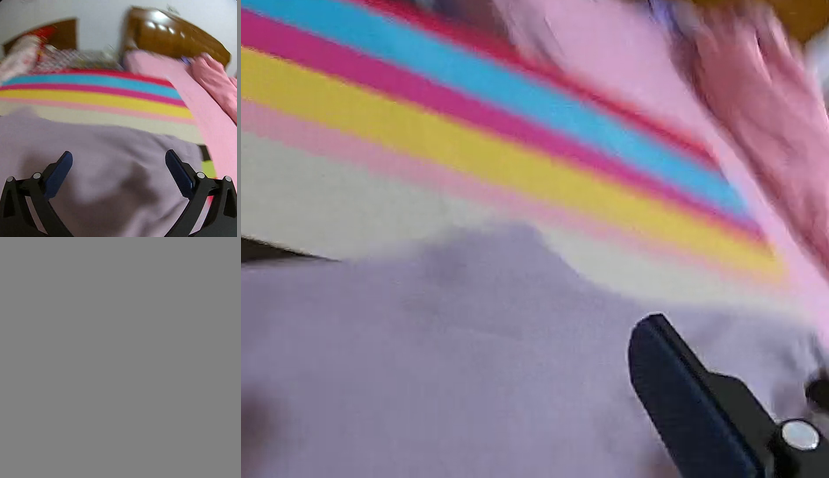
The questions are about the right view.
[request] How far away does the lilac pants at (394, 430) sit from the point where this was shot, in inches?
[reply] 5.9 inches
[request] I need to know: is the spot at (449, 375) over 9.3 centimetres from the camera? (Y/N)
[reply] Y
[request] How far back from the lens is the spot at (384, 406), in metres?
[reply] 0.153 metres
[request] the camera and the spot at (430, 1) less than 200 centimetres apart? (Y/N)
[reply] Y
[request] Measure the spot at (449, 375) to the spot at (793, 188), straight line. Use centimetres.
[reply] 106.5 centimetres
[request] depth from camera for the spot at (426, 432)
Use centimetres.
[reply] 15.7 centimetres
